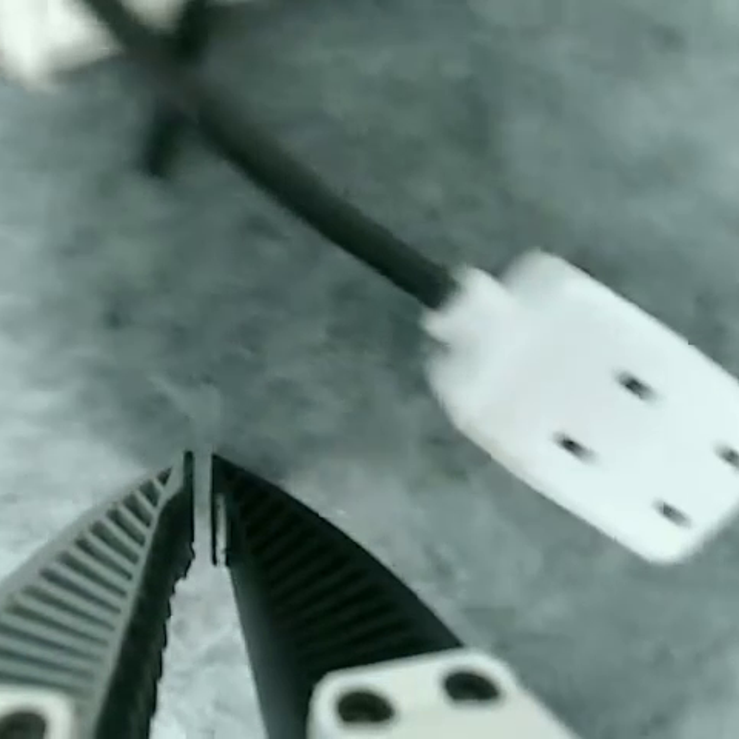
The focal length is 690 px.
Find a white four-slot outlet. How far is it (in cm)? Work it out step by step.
Pixel: (601, 408)
Opposite edges: (532, 486), (651, 318)
Apparent size = sqrt((651 - 532)**2 + (486 - 318)**2) = 206 px
Physical size ~ 2.9 cm
Distance = focal length * physical size / apparent size = 690 * 2.9 / 206 = 9.7 cm
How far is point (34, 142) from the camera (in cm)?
10.9
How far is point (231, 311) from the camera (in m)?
0.117
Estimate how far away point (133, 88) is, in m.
0.106
